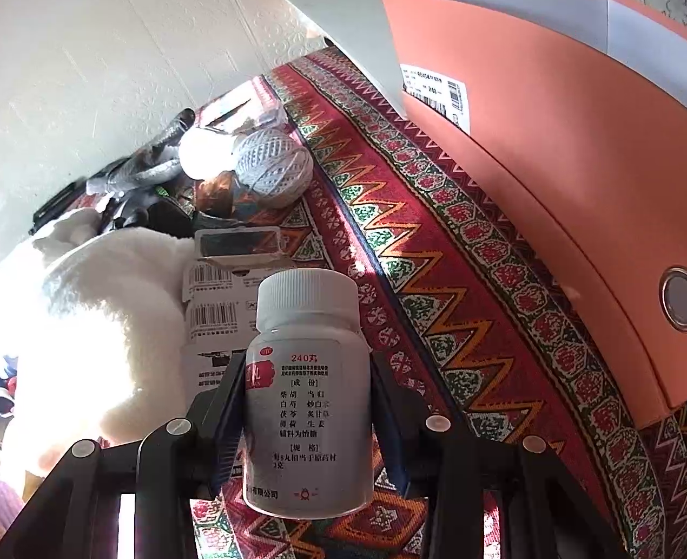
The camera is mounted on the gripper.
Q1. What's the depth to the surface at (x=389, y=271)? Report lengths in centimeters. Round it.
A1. It's roughly 21cm from the lens.

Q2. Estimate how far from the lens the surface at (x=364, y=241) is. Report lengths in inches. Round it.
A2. Looks like 9in.

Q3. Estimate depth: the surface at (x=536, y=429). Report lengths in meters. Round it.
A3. 0.13m.

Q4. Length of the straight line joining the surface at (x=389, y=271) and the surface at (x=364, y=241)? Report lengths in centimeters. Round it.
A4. Around 3cm.

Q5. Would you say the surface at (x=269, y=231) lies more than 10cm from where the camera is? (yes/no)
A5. Yes.

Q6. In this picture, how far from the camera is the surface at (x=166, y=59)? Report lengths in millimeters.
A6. 496mm.

